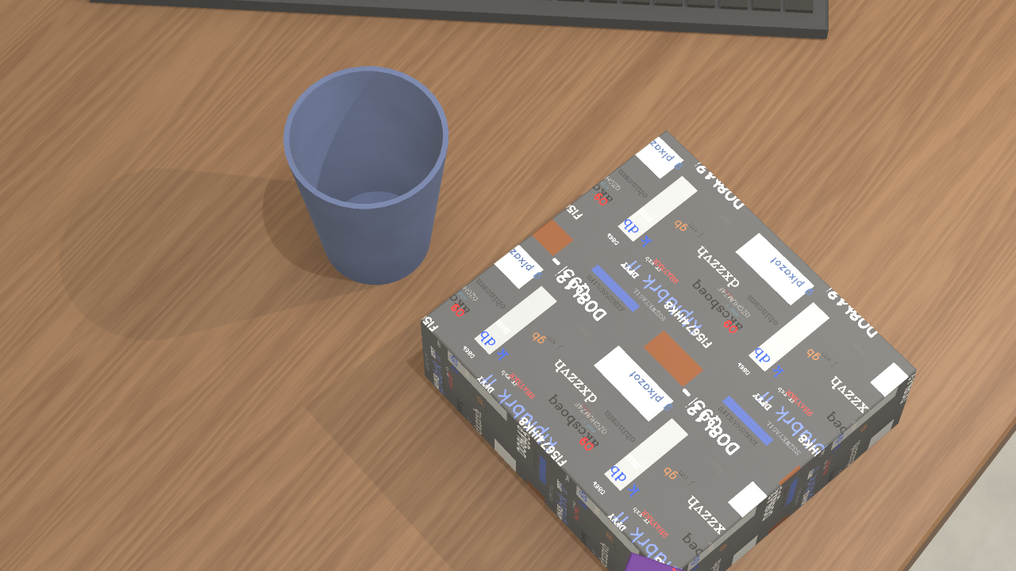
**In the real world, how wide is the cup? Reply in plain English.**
Just about 8 cm.

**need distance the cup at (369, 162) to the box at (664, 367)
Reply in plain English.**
Looks like 22 cm.

